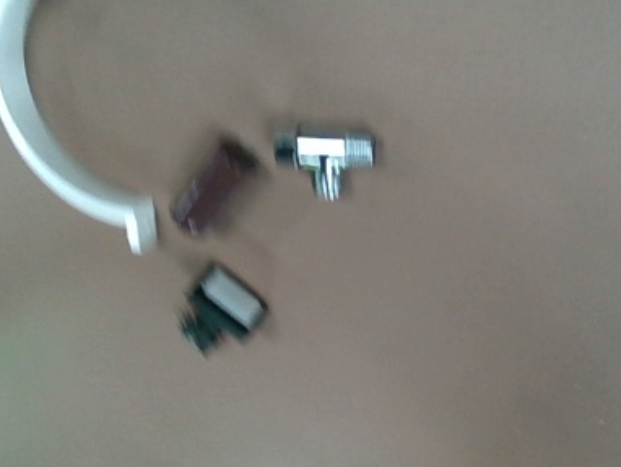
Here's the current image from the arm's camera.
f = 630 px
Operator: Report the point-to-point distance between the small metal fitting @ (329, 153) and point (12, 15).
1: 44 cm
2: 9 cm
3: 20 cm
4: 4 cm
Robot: 3
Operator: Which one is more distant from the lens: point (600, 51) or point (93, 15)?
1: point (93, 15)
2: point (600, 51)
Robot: 1
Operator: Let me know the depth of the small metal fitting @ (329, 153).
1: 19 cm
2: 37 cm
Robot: 2
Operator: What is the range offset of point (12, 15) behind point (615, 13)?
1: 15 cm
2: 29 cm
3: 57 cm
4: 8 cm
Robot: 4
